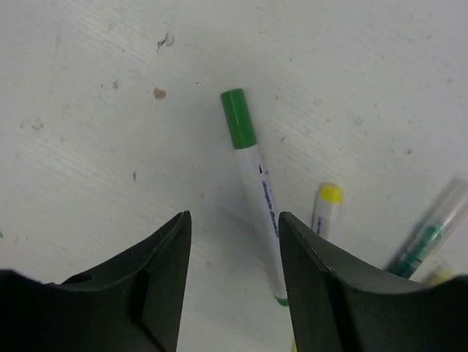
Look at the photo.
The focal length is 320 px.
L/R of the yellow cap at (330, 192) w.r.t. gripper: right
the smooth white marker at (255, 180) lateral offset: right by 0.011 metres
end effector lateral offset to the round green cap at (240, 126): right by 0.003 metres
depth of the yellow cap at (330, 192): 0.171 metres
